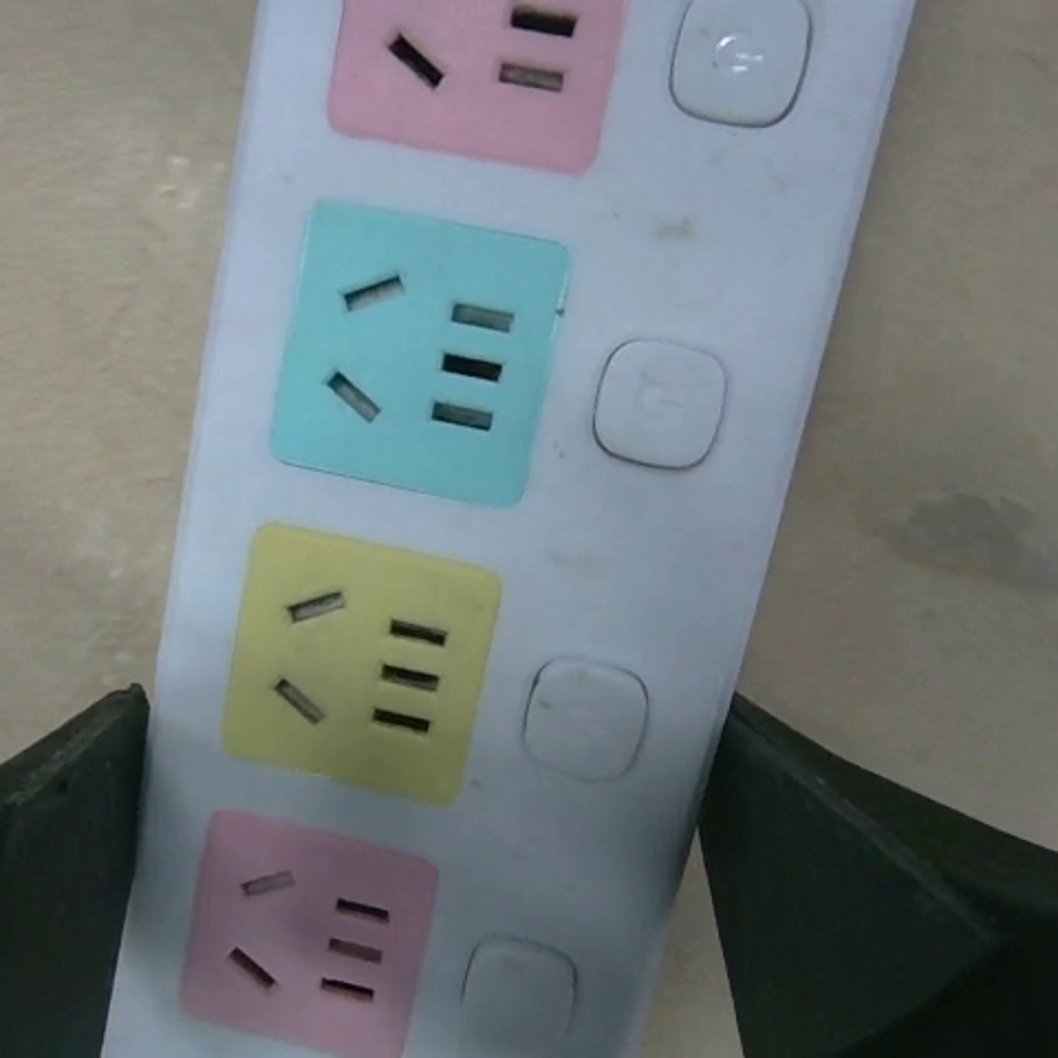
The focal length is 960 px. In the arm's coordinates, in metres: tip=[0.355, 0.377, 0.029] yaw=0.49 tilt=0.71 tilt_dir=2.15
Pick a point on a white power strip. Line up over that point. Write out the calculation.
White power strip: at (521, 331)
Spot straight below the gripper: (424, 711)
Error right in the picture ≈ 0.015 m
Error up in the picture ≈ 0.053 m
Picture right, in the arm's axes = (cos(yaw), sin(yaw)) = (cos(0.49), sin(0.49)) = (0.882, 0.471)
Picture up, in the arm's axes = (-sin(yaw), cos(yaw)) = (-0.471, 0.882)
Move = error right × picture right + error up × picture up = 0.015 × (0.882, 0.471) + 0.053 × (-0.471, 0.882) = (-0.012, 0.054) m
New position = tip + move = (0.355, 0.377) + (-0.012, 0.054) = (0.343, 0.431) m
Length of the move = √((-0.012)² + 0.054²) = 0.055 m
Lined up before moving (within 0.02 m)? 0.055 ≥ 0.02, so no
